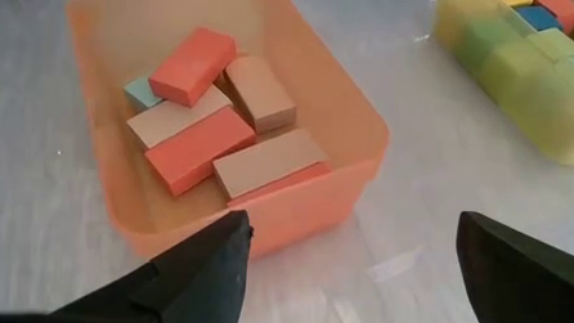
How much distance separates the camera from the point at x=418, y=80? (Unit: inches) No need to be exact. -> It's 12 in away.
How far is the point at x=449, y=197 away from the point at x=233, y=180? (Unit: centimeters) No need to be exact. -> Just about 13 cm.
